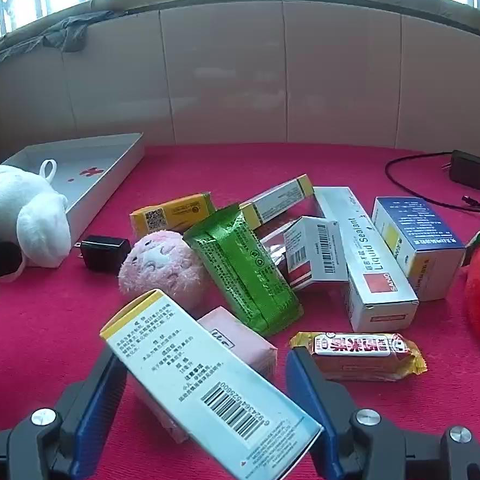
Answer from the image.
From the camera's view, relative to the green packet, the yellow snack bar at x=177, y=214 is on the left.
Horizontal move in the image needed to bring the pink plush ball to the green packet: right.
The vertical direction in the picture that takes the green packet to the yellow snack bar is up.
